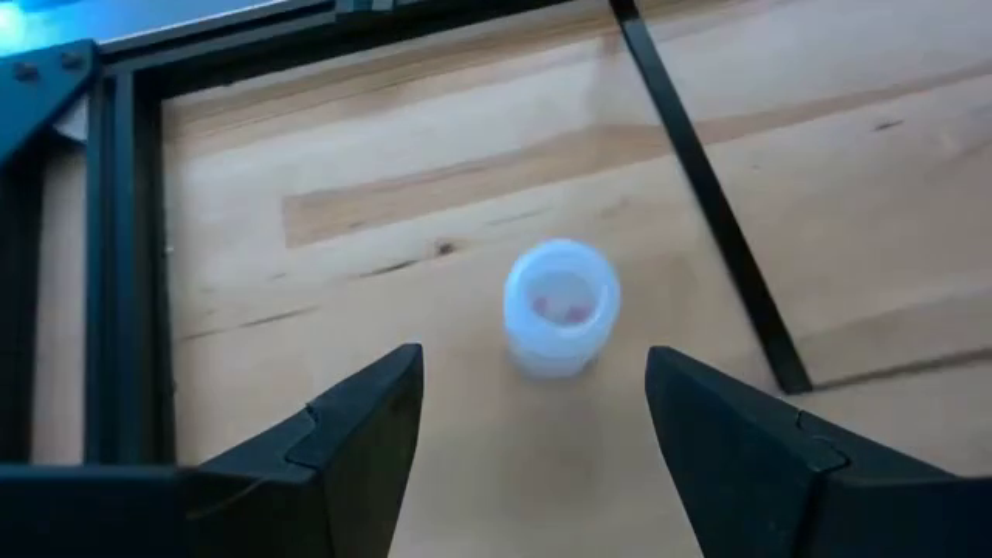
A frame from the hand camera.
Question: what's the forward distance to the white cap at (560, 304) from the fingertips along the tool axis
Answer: Approx. 5.4 cm

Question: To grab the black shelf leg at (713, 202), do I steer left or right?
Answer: Right

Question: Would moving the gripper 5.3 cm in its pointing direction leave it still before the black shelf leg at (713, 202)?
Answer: Yes

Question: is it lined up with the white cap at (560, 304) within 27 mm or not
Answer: Yes

